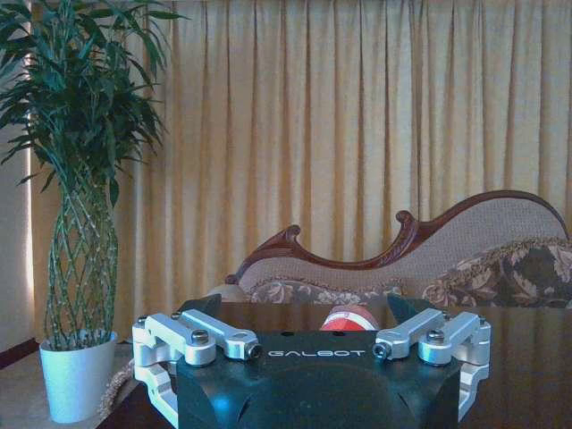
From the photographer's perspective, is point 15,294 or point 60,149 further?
point 15,294

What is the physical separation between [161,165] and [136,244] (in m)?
0.548

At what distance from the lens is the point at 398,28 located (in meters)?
2.237

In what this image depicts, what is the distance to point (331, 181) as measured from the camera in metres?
2.294

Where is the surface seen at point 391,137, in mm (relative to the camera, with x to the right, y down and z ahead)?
(664, -523, 2249)

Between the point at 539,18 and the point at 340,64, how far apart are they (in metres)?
1.300

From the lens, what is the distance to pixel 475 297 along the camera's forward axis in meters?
1.447

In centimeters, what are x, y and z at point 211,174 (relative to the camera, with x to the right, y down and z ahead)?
(-51.0, -29.3, 233.6)

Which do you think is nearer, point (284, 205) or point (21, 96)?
point (21, 96)

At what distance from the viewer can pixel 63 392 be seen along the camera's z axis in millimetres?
1583

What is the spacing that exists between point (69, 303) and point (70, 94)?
0.974 meters

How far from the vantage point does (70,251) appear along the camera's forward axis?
5.403 ft

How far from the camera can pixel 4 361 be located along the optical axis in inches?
83.88

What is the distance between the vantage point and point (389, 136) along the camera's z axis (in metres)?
2.255

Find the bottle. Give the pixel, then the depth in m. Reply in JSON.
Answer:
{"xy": [349, 318], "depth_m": 0.334}

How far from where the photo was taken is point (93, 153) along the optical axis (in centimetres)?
162.4

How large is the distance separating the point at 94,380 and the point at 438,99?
2514mm
